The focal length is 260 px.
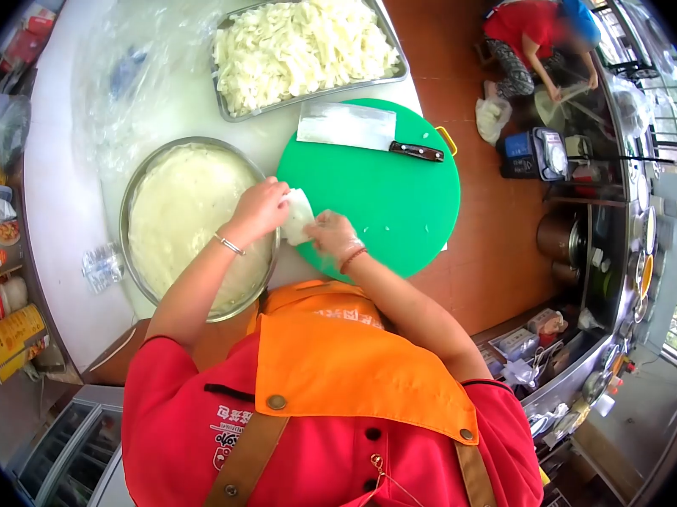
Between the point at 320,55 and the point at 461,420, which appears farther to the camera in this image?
the point at 320,55

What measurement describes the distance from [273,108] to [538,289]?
1940 mm

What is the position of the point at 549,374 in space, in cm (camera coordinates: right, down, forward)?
(119.9, 68.0, 98.3)

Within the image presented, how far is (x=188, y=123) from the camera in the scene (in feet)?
1.594

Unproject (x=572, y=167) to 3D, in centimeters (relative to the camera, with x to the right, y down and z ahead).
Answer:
(171.6, -64.0, 123.4)

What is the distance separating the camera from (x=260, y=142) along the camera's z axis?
0.527 meters

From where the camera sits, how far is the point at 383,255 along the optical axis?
572 mm

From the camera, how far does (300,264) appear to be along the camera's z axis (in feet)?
1.934

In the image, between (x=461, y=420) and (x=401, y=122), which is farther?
(x=401, y=122)

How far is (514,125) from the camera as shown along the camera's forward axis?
124.4cm

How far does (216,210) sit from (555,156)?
154.8 centimetres

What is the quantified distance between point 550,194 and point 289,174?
2005mm

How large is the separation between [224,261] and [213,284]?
1.54 inches

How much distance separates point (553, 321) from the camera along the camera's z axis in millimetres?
1258

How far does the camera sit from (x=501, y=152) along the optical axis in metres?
1.267

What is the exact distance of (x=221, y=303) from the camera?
54.2 cm

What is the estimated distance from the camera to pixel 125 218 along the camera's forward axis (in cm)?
47.5

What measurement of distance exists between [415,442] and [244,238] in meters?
0.353

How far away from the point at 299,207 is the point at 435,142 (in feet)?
1.109

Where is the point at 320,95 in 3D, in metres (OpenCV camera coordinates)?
(-0.037, -0.338, 0.482)
